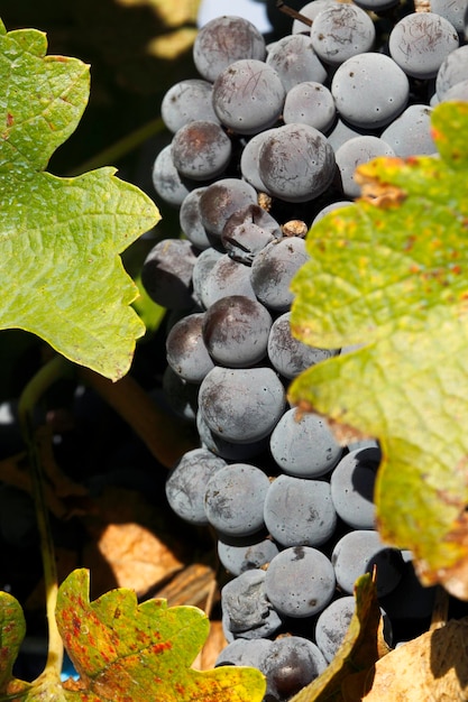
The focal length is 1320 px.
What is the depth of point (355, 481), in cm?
21.9
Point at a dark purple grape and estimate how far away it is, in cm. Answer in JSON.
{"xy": [296, 163], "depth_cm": 22.4}
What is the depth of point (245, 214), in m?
0.231
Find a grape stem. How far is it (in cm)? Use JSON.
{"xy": [40, 506], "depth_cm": 26.6}
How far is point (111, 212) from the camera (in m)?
0.237
